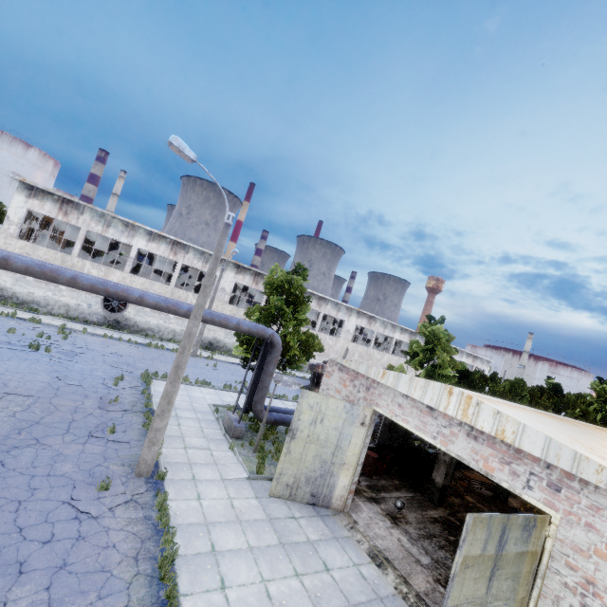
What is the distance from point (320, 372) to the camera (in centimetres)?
2783

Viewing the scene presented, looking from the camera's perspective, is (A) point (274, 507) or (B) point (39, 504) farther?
(A) point (274, 507)

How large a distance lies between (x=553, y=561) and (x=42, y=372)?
1979 centimetres

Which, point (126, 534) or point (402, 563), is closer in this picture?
point (126, 534)

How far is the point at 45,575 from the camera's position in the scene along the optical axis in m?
5.93

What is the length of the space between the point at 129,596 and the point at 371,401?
8.34 meters

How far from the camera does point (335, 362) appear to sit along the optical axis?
13.8m

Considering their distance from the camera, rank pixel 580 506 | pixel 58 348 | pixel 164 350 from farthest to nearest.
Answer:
1. pixel 164 350
2. pixel 58 348
3. pixel 580 506

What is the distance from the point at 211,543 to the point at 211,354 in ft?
79.4

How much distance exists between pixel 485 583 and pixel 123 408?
14.1 m

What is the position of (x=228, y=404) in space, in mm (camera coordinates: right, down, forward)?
(-4484, 6006, 18047)

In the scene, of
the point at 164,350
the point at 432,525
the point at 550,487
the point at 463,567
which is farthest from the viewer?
the point at 164,350

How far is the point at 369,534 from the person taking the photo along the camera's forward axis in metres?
10.2

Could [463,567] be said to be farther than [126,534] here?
No

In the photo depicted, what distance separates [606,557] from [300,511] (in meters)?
7.87

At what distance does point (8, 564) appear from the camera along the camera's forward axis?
5.90 meters

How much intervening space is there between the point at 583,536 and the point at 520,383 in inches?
1265

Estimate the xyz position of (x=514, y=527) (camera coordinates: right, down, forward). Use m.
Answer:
(4.10, 4.36, 5.90)

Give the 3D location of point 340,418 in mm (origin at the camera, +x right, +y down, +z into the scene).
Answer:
(1317, 4156, 10945)

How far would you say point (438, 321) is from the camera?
79.9 feet

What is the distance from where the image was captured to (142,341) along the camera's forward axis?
89.4 feet

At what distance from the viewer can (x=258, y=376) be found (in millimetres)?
15734

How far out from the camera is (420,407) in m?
9.66
